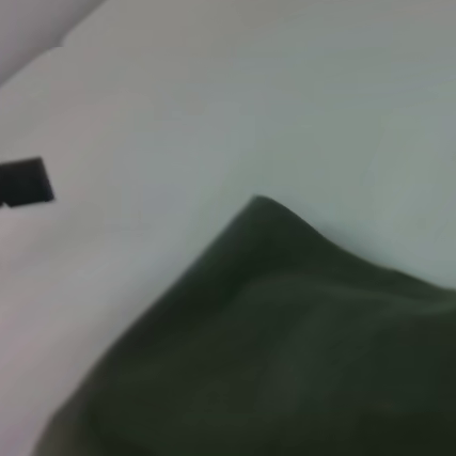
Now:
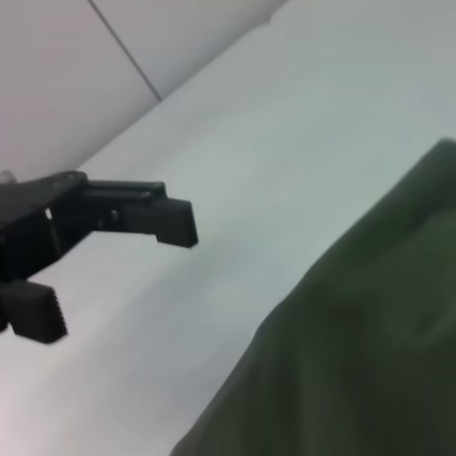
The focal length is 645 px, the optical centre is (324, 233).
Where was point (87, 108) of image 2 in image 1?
out of view
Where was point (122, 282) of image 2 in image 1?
out of view
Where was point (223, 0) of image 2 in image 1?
[8, 19]
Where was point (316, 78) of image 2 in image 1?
[119, 109]
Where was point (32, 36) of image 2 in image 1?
out of view
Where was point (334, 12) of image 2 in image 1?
[138, 32]
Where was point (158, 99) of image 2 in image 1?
out of view
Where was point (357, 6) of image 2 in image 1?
[163, 26]
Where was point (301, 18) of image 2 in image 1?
[101, 39]
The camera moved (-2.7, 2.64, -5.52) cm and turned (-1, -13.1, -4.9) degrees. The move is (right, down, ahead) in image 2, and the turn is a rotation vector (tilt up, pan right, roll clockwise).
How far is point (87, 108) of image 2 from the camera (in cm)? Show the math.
Same point in image 1: out of view, so can't triangulate
Depth by eye ≈ 77.3 cm
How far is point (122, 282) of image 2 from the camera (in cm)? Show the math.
Same point in image 1: out of view, so can't triangulate
Depth by eye ≈ 51.4 cm
